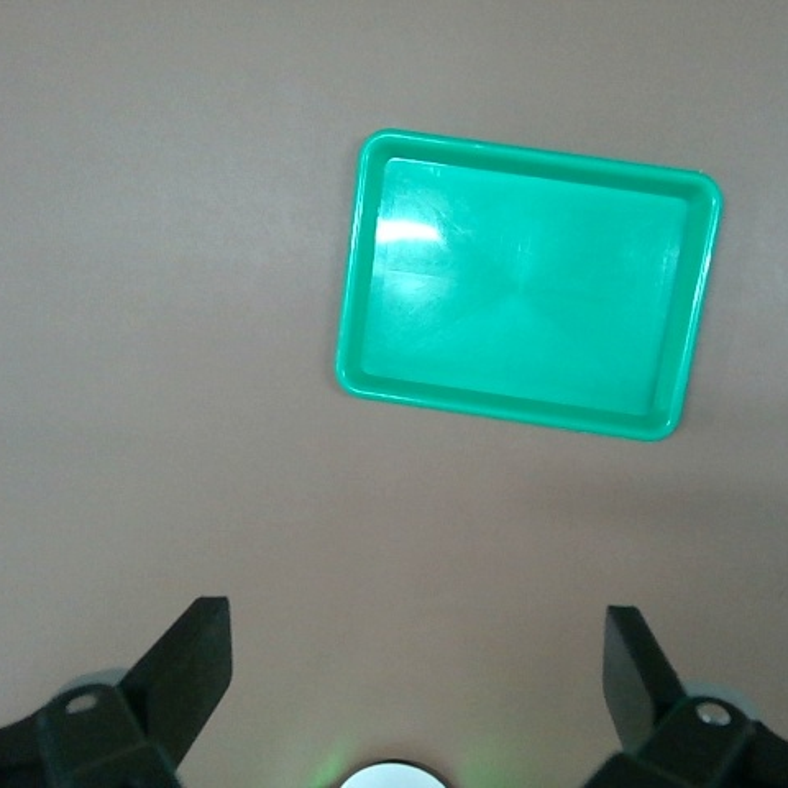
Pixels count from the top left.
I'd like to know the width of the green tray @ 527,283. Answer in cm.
Approx. 33.4 centimeters
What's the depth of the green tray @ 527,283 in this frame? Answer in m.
Approx. 0.621 meters
